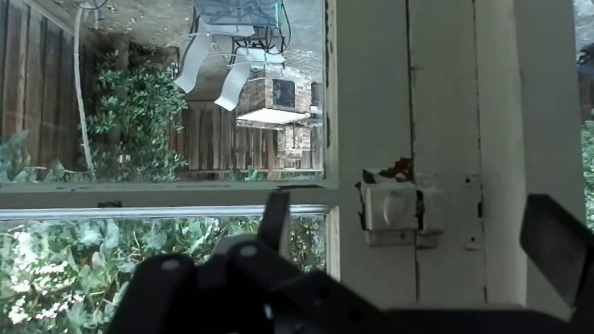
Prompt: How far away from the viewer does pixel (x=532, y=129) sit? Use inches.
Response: Close to 8.9 in.

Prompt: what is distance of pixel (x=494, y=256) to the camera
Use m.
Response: I'd say 0.256 m.

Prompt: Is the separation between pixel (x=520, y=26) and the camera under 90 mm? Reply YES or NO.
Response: NO.

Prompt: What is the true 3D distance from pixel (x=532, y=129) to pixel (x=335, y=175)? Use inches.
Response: Straight line: 4.5 in.

